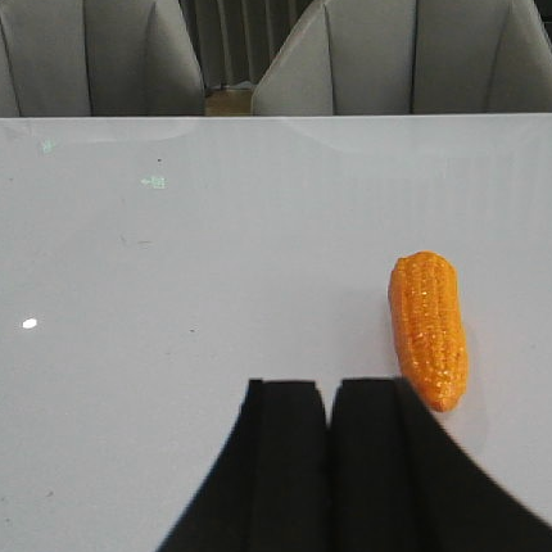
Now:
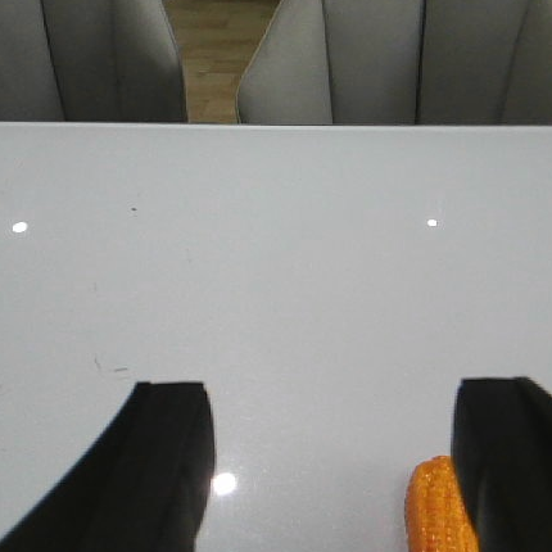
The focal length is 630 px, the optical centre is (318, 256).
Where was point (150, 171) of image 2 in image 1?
[174, 140]
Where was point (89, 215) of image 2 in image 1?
[120, 163]
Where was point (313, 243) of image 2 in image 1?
[315, 176]
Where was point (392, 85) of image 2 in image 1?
[388, 101]
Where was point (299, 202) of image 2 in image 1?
[304, 155]
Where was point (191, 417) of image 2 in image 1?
on the gripper
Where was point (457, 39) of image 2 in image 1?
[444, 59]
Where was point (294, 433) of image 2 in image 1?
[294, 274]
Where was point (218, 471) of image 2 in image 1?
[227, 293]
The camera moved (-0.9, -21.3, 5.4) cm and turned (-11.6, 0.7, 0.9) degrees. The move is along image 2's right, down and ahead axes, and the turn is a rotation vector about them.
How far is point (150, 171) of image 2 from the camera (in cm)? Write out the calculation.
Match in image 1: (174, 140)
Lens distortion: small
Corrected for the turn = (174, 140) rotated by (11.6, -0.7, -0.9) degrees = (154, 3)
Disparity in y = 3 - 171 = -168 px
Pixels from centre = 3 - 256 = -253 px
Depth = (focal length * move down - pixels from centre * move ahead) / disparity = (630 * (-21.3) - (-253) * 5.4) / (-168) = (-13419 - (-1366.2)) / (-168) = -12052.8 / (-168) = 71.7 cm
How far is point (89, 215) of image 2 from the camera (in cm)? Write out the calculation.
Match in image 1: (120, 163)
Lens distortion: small
Corrected for the turn = (120, 163) rotated by (11.6, -0.7, -0.9) degrees = (98, 30)
Disparity in y = 30 - 215 = -185 px
Pixels from centre = 30 - 256 = -226 px
Depth = (focal length * move down - pixels from centre * move ahead) / disparity = (630 * (-21.3) - (-226) * 5.4) / (-185) = (-13419 - (-1220.4)) / (-185) = -12198.6 / (-185) = 65.9 cm
